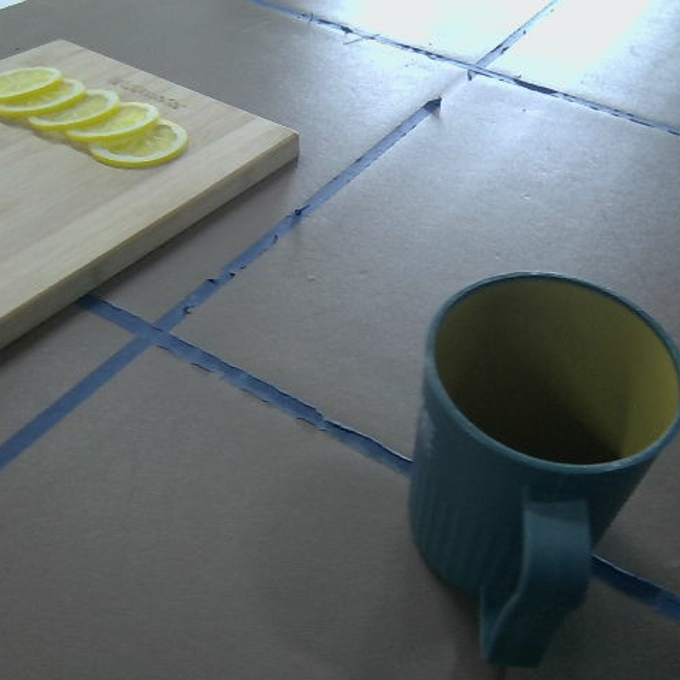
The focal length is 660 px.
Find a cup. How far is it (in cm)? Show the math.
Location: (557, 386)
Edges: (442, 576), (604, 289)
Span in the image = √((604 − 442)² + (576 − 289)²) = 330 px
Actual span ≈ 11.9 cm
Depth = focal length × actual span ÷ span in the image = 660 × 11.9 ÷ 330 = 23.8 cm
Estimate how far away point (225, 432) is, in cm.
28.8
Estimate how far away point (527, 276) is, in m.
0.23
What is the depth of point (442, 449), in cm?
19.9
